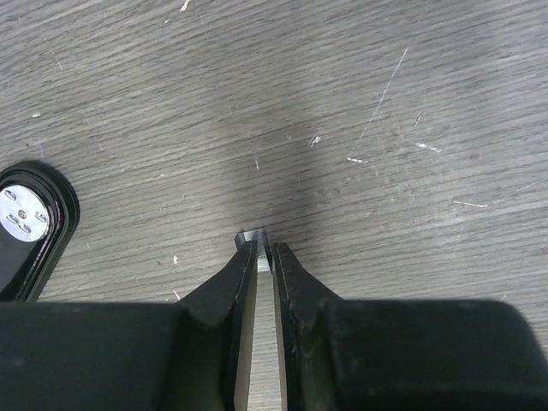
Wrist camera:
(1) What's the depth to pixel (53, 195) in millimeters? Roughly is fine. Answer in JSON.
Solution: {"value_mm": 154}
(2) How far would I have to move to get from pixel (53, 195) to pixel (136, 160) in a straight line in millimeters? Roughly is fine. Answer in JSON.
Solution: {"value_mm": 44}
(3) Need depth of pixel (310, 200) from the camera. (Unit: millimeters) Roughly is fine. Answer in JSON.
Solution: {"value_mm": 142}
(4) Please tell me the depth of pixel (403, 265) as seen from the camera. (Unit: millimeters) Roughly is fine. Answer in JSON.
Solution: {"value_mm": 144}
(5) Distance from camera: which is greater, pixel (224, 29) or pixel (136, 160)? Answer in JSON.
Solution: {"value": "pixel (136, 160)"}
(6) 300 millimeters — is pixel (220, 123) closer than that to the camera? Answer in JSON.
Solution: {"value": true}
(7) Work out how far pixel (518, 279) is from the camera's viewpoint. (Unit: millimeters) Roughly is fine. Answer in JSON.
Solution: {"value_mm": 137}
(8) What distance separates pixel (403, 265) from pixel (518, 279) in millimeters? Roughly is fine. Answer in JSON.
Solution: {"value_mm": 46}
